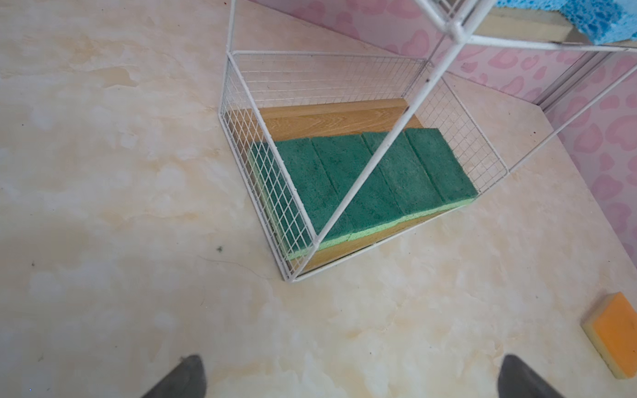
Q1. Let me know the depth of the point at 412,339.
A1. 31 centimetres.

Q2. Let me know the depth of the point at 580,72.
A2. 66 centimetres.

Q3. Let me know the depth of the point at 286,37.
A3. 49 centimetres.

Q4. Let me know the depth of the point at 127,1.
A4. 41 centimetres.

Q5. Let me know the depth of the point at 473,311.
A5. 35 centimetres.

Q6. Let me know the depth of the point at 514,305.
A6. 37 centimetres.

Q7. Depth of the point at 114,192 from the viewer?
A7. 28 centimetres.

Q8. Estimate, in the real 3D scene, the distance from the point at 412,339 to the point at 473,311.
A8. 10 centimetres.

